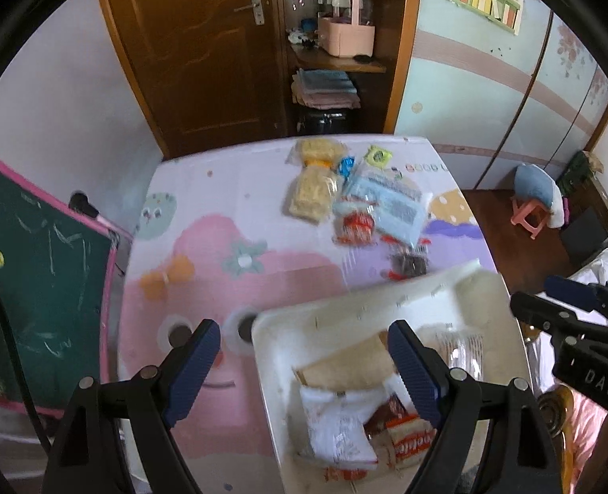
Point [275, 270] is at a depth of 35.6 centimetres.
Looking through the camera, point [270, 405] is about 20.0 centimetres away.
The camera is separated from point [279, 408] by 22.8 centimetres.
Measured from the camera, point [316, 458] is 17.8 centimetres away.
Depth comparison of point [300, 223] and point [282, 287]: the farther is point [300, 223].
